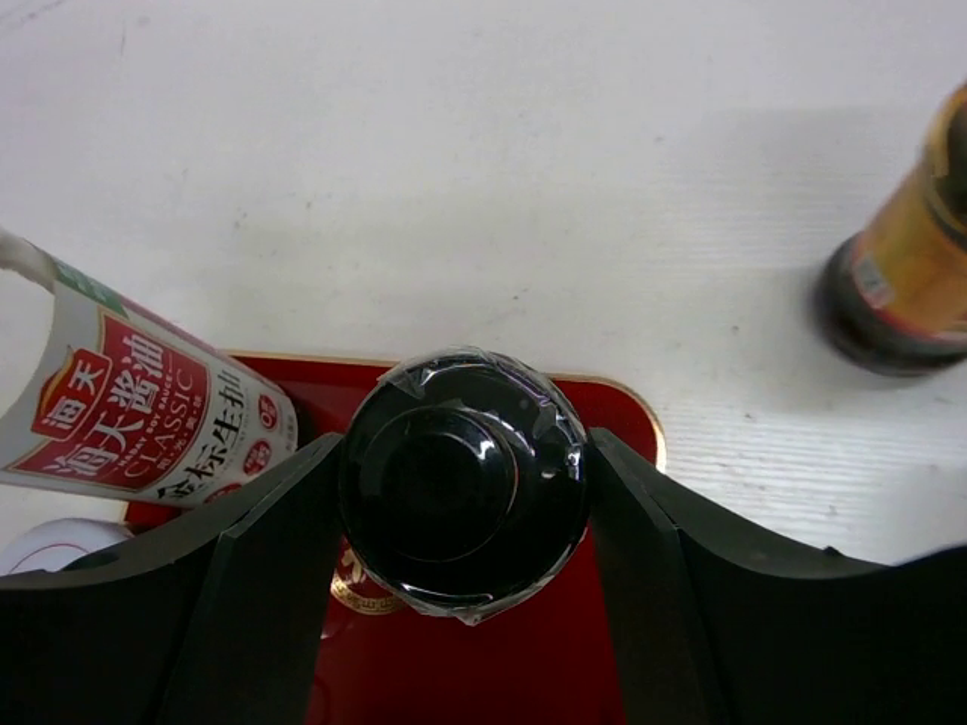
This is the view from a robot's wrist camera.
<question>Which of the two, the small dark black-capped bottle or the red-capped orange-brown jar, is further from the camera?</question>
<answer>red-capped orange-brown jar</answer>
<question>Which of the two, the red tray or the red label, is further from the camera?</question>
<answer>red tray</answer>
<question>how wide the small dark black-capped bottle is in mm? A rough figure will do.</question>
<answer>57</answer>
